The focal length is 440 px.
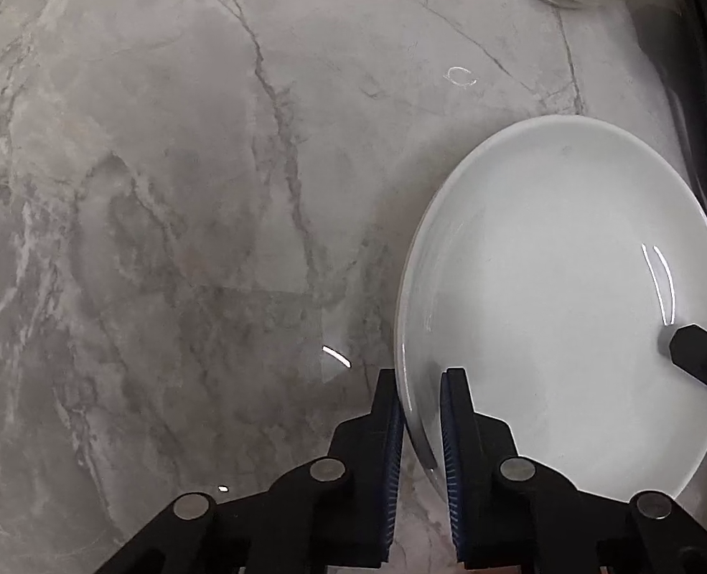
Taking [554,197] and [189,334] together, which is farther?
[554,197]

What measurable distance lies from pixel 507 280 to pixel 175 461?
120 millimetres

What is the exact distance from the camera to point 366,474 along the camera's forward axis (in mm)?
81

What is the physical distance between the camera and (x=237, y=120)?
129 mm

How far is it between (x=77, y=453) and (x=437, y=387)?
0.11 m

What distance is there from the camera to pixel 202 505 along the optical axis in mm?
71

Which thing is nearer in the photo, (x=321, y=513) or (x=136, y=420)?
(x=321, y=513)

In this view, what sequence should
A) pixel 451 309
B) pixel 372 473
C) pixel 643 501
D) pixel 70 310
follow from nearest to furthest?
pixel 643 501
pixel 372 473
pixel 70 310
pixel 451 309

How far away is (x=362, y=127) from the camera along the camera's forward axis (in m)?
0.14

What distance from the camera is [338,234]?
0.13 meters

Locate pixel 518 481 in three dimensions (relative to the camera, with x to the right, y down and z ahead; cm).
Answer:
(2.9, 3.6, 7.1)

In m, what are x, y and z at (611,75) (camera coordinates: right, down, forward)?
(0.122, -0.104, 0.171)

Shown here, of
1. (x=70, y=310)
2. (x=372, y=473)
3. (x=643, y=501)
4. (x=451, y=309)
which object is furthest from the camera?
(x=451, y=309)

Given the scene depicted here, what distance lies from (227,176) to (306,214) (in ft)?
0.09

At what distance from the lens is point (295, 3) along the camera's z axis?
0.447ft

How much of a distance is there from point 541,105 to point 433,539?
16.9cm

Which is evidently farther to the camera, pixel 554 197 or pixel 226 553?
pixel 554 197

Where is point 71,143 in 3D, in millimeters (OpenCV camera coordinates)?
(-92, -43, 116)

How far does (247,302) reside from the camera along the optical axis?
4.95 inches

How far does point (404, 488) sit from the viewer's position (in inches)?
5.16

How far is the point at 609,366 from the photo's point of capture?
15.0 cm

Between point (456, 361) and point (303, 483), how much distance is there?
7.6 cm

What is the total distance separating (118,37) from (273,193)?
8.3 centimetres
